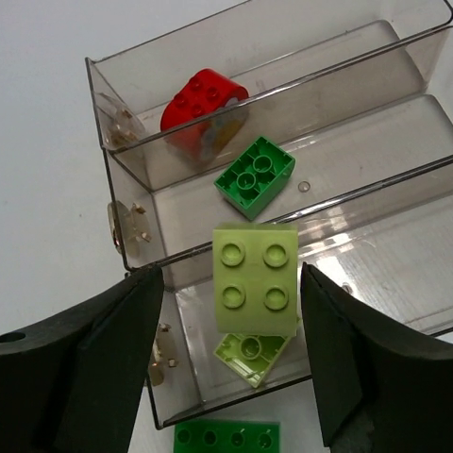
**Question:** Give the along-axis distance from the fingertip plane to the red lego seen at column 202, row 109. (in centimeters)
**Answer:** 13.7 centimetres

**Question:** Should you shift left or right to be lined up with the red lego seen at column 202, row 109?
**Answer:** left

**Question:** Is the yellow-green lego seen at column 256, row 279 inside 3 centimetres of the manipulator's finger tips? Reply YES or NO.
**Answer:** YES

